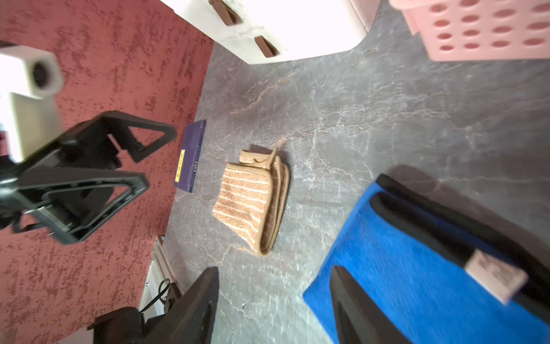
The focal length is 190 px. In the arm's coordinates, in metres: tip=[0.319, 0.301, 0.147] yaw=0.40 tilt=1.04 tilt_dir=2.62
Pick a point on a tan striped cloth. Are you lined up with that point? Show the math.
Tan striped cloth: pixel (247, 196)
Going straight down, the gripper lands at: (366, 259)
Error right in the picture: about -0.176 m
Error up in the picture: about 0.072 m
Picture right, in the arm's axes = (cos(yaw), sin(yaw)) = (cos(0.40), sin(0.40)) = (0.921, 0.389)
Picture up, in the arm's axes = (-sin(yaw), cos(yaw)) = (-0.389, 0.921)
Move = error right * picture right + error up * picture up = -0.176 * (0.921, 0.389) + 0.072 * (-0.389, 0.921) = (-0.190, -0.002) m
New position = tip + move = (0.319, 0.301) + (-0.190, -0.002) = (0.129, 0.299) m
Distance to move = sqrt((-0.190)^2 + (-0.002)^2) = 0.190 m
Lined up (within 0.02 m)? 0.190 >= 0.02, so no
